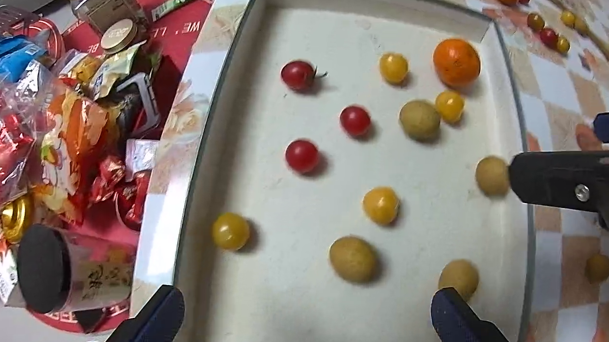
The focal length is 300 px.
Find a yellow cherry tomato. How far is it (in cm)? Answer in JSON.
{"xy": [229, 228], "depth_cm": 16.6}
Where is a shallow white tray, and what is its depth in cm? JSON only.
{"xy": [272, 318], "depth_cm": 17.2}
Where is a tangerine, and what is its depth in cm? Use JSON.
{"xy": [454, 58], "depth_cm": 17.7}
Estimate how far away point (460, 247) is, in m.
0.18
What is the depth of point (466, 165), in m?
0.19
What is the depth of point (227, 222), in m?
0.17
